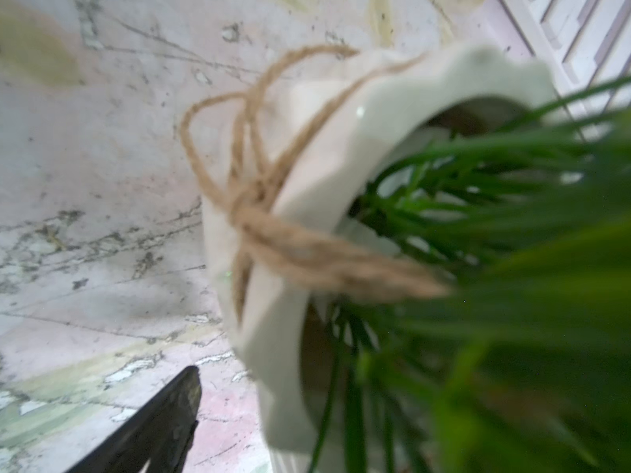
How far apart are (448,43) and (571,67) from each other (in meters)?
0.08

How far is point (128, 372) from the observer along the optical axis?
0.12m

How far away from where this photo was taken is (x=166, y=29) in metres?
0.08

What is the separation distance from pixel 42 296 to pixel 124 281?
23 millimetres

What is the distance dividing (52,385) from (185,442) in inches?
2.41

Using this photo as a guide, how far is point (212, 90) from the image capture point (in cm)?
9.3

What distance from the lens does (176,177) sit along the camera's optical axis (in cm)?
9.8

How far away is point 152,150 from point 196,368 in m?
0.07

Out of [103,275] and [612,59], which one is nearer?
[103,275]

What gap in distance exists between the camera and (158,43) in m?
0.08

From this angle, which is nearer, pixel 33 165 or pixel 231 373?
pixel 33 165

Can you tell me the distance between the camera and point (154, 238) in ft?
0.33

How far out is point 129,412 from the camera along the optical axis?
121 mm

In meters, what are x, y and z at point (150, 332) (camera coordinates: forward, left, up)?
(0.113, 0.067, -0.037)

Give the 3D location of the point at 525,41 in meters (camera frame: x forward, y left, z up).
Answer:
(0.134, -0.112, 0.097)

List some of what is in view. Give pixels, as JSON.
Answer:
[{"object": "blurred pot", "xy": [321, 196]}]

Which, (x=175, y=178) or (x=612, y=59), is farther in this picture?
(x=612, y=59)

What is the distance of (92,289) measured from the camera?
10.0 cm
